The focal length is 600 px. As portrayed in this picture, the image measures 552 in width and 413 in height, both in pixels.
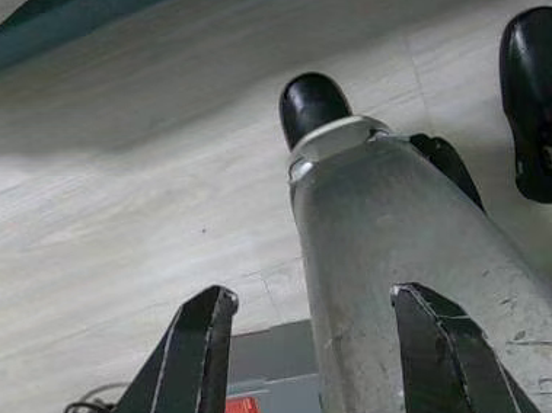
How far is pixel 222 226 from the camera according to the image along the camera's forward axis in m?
0.655

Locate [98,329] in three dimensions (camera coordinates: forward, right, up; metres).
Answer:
(0.695, -0.210, -0.146)

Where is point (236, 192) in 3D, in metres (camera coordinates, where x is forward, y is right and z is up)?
(0.645, -0.042, 0.014)

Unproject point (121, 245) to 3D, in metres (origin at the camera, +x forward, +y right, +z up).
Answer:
(0.662, -0.172, -0.044)

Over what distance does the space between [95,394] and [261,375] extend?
251mm

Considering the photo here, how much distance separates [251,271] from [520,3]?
39.3 centimetres

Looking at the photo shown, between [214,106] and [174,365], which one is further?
[214,106]

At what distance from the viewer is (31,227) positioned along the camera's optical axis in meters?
0.656

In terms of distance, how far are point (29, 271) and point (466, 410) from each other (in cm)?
67.2

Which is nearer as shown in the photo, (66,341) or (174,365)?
(174,365)

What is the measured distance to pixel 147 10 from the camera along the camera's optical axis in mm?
587

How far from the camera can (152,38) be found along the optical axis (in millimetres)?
595

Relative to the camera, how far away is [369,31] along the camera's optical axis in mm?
601

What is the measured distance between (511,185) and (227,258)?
323 millimetres

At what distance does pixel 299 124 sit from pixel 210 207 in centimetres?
14.2

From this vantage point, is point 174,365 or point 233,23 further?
point 233,23

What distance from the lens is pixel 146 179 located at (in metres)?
0.640

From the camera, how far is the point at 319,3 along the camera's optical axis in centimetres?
59.0

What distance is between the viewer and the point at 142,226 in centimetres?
65.5

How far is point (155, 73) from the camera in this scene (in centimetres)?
60.5

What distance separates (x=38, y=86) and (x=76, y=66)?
4.4 cm
